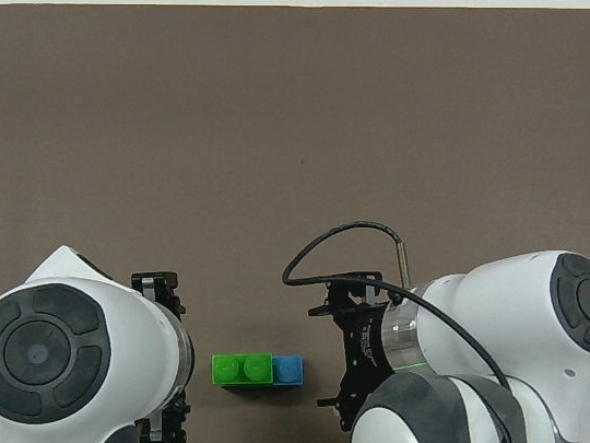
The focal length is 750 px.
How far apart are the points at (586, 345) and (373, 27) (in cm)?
56.9
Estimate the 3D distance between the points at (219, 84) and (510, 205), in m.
0.372
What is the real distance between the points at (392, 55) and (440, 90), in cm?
7.1
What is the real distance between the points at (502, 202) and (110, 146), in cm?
46.6
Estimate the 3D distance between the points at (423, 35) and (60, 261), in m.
0.578
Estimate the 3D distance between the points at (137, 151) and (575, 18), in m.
0.547
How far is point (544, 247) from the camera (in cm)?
87.1
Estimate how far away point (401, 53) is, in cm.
89.3
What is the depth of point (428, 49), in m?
0.894
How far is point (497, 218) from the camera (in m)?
0.875
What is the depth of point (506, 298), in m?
0.490
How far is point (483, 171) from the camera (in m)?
0.880
